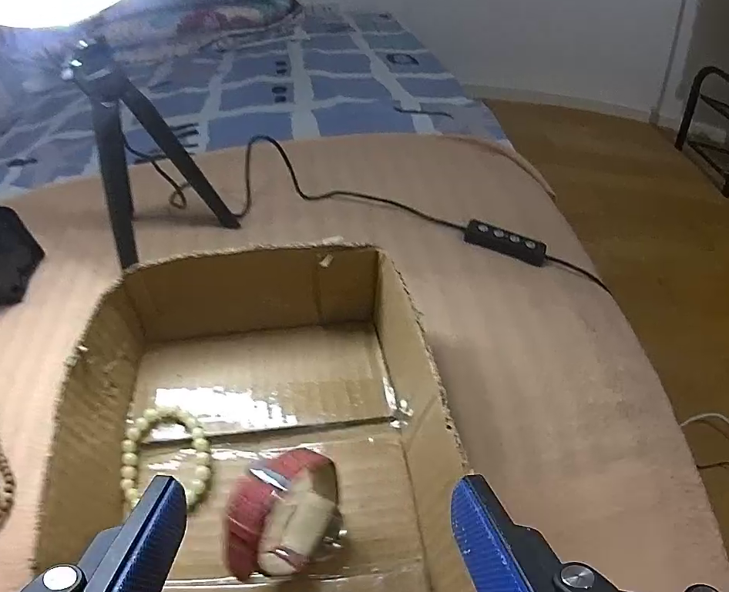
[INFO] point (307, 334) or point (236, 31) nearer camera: point (307, 334)
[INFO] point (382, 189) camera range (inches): 17.6
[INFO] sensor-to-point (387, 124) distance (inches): 23.1
